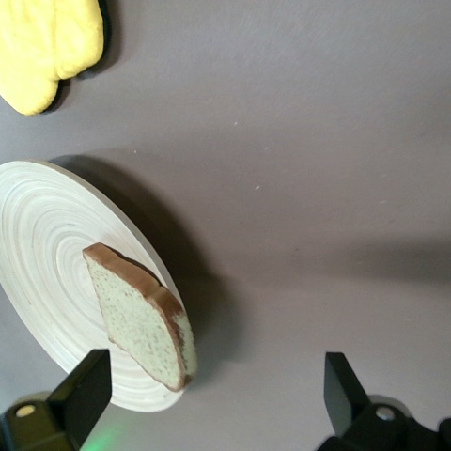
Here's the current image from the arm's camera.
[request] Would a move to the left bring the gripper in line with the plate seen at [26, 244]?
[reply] Yes
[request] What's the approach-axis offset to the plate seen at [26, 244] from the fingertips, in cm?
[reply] 24.9 cm
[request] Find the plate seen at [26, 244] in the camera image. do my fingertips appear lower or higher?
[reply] Lower
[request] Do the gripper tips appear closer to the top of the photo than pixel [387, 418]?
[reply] Yes
